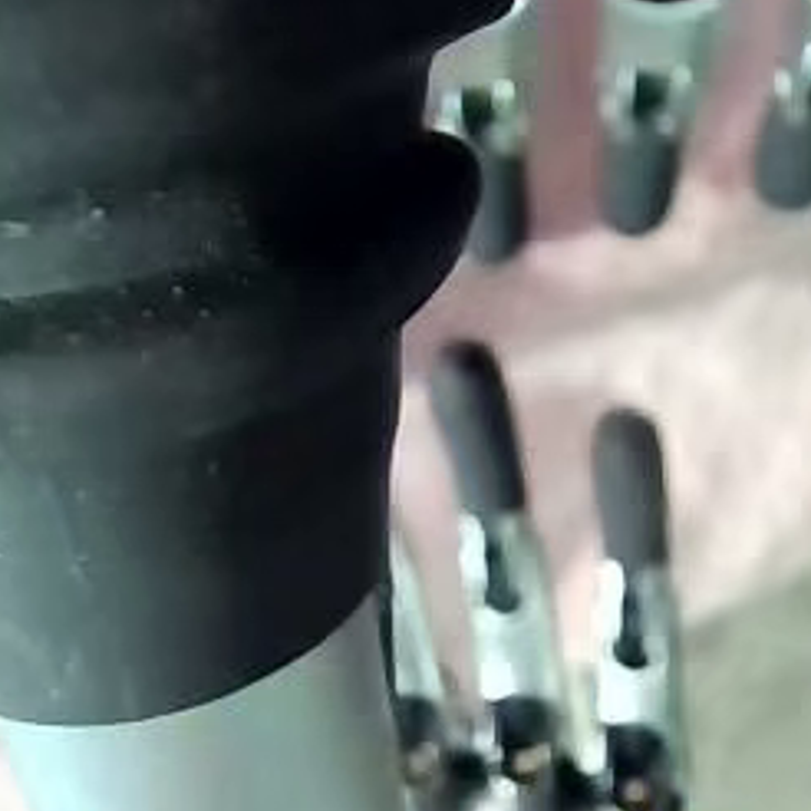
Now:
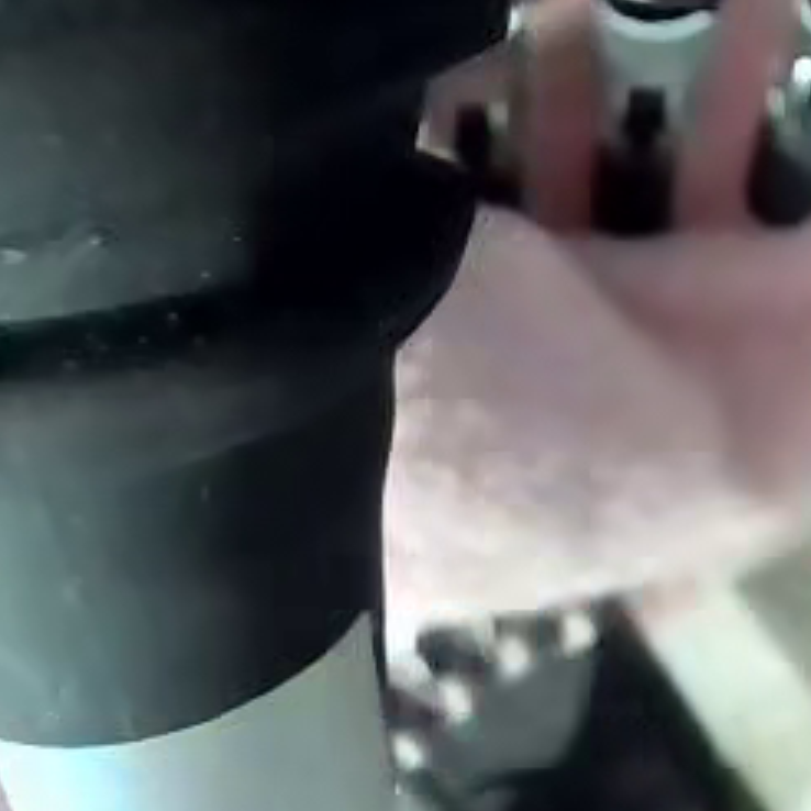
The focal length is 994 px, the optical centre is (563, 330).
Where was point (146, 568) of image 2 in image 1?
on the gripper
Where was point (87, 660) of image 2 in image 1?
on the gripper
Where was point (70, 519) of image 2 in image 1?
on the gripper
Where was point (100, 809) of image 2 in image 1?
on the gripper
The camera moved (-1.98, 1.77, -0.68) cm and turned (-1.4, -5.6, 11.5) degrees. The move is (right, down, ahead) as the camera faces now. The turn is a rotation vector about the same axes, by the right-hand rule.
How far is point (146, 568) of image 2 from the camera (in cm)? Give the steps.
Match in image 1: it moves with the camera, so can't triangulate
Estimated depth ≈ 6.8 cm
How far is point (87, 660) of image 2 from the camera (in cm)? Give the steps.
Match in image 1: it moves with the camera, so can't triangulate
Estimated depth ≈ 7.2 cm
